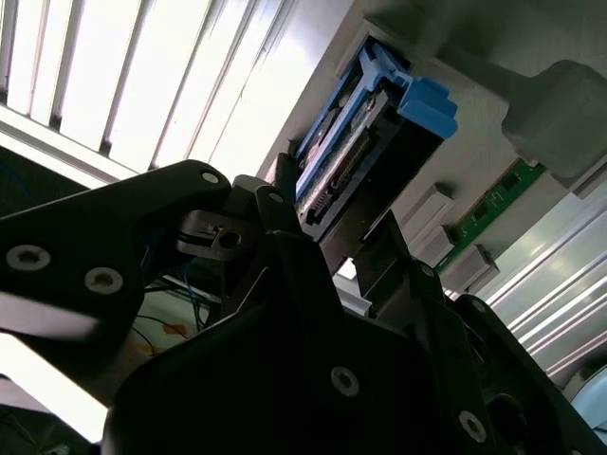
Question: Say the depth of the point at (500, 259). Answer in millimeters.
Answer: About 316 millimeters.

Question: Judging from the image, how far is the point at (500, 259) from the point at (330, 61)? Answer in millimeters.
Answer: About 215 millimeters.

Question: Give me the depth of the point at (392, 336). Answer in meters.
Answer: About 0.088 meters.

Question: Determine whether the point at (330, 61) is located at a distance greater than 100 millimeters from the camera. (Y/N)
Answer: Y.

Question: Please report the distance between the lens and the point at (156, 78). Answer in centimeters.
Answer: About 26.0 centimeters.

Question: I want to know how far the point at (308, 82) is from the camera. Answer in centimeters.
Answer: About 24.7 centimeters.

